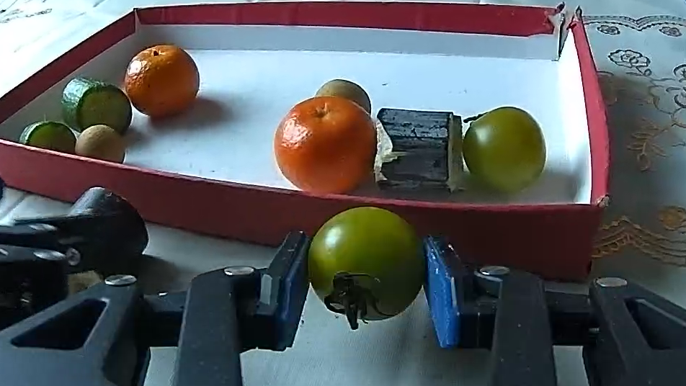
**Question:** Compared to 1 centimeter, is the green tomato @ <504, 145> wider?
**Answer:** yes

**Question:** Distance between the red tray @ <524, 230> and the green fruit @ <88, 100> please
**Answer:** ~23 centimeters

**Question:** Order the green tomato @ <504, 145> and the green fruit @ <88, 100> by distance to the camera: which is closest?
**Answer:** the green tomato

